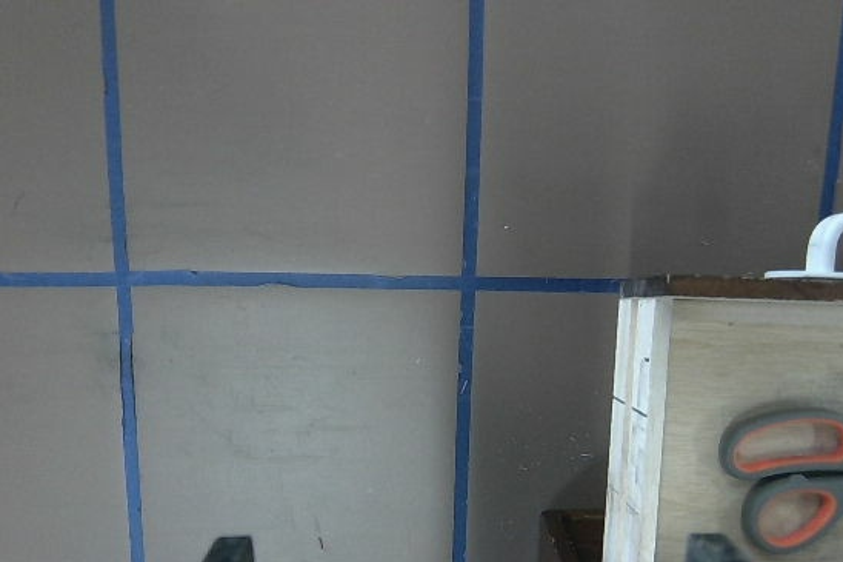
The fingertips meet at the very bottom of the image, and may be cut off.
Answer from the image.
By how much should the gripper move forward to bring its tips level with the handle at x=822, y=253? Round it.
29 cm
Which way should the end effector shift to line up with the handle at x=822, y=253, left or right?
Right
